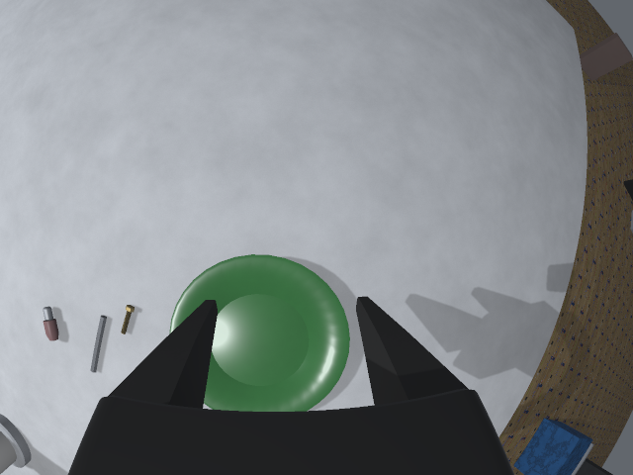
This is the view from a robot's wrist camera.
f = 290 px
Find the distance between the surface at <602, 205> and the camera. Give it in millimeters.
1245 mm.
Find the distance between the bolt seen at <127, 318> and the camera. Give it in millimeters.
213 mm.
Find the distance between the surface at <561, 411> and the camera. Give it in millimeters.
1157 mm.
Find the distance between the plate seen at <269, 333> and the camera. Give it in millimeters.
236 mm.
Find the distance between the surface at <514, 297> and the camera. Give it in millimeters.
286 mm.
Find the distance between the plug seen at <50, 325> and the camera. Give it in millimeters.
191 mm.
